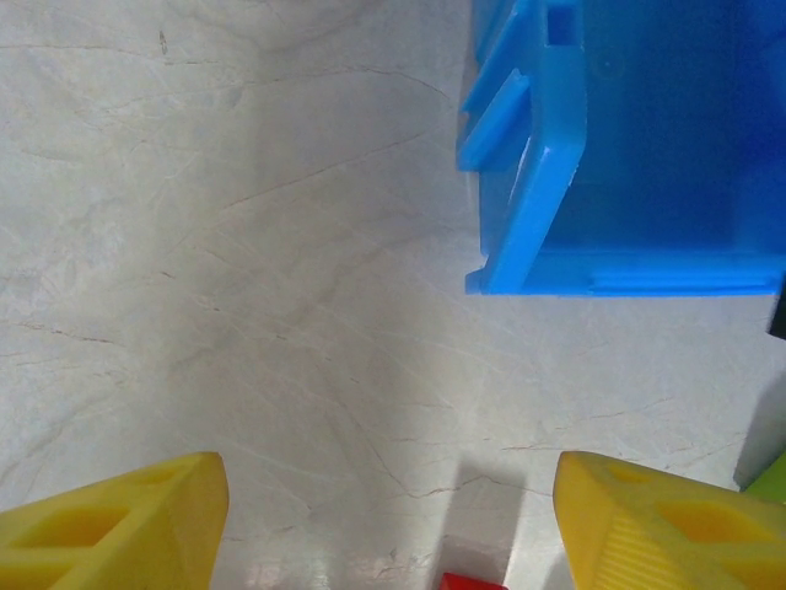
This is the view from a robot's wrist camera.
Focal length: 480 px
[INFO] the blue bin @ (623, 138) alignment move from the gripper axis (centimeters; use signs: + is right and down): 11.6, -3.9
[INFO] end effector advance needed to reach the blue bin @ (623, 138) (centimeters): 17.6
